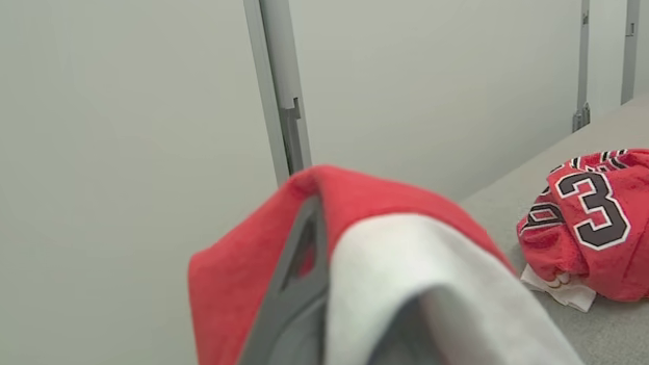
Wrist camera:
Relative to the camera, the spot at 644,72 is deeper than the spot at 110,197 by 689mm.
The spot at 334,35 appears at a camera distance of 811mm.
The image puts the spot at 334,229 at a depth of 81mm.
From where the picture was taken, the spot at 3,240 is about 557mm away.
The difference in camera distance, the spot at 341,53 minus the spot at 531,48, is -419mm.
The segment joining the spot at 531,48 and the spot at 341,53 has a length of 661mm.
